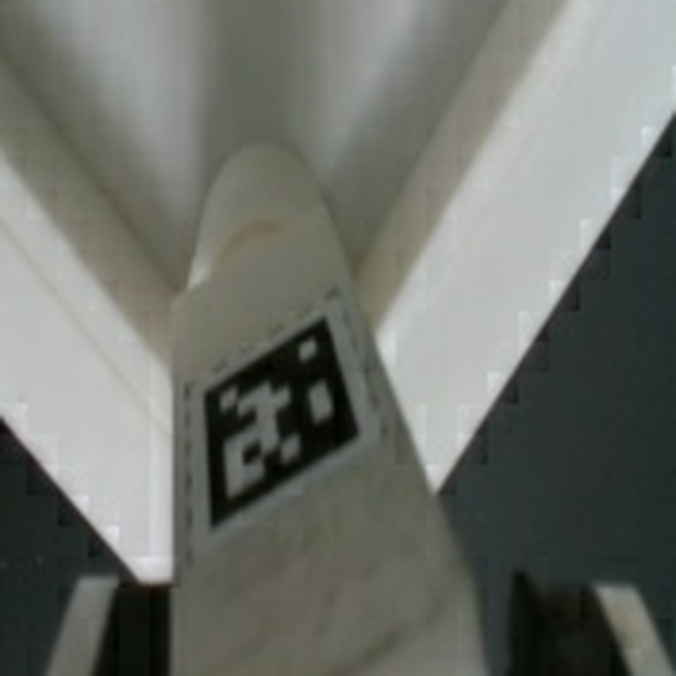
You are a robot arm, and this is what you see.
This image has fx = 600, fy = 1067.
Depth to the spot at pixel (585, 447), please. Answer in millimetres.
178 millimetres
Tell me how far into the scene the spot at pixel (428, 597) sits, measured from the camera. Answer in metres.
0.065 metres
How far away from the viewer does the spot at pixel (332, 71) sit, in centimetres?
14.4 centimetres
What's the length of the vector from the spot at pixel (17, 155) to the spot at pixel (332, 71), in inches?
2.8 inches
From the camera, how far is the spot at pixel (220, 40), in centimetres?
14.0 centimetres
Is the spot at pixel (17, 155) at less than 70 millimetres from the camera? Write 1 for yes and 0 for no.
0
